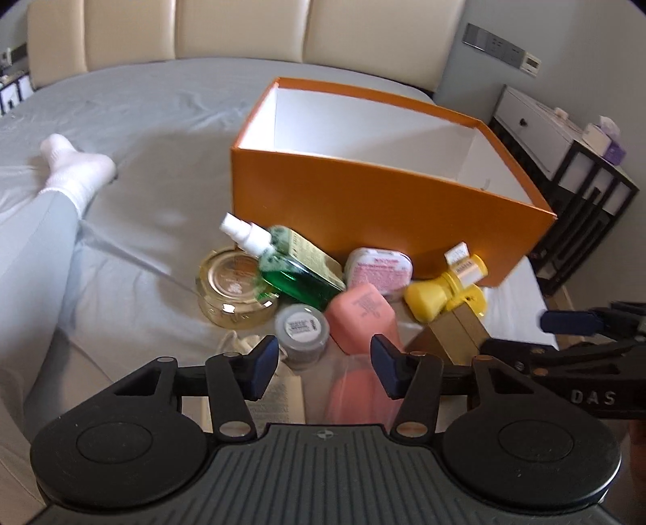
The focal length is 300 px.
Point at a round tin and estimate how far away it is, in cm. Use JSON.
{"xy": [229, 286], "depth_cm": 21.6}
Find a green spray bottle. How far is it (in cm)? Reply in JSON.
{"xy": [291, 263], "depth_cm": 21.0}
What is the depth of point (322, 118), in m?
0.347
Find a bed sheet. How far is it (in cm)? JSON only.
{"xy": [161, 120], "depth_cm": 43.3}
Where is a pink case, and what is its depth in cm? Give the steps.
Pixel: (363, 315)
Opposite edges: (330, 328), (394, 313)
Span in pixels = sqrt((394 - 330)^2 + (328 - 313)^2) = 66 px
Actual span ≈ 4.8 cm
Distance = focal length * actual span / span in pixels = 300 * 4.8 / 66 = 21.8 cm
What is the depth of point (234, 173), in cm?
19.5
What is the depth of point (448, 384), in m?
0.085
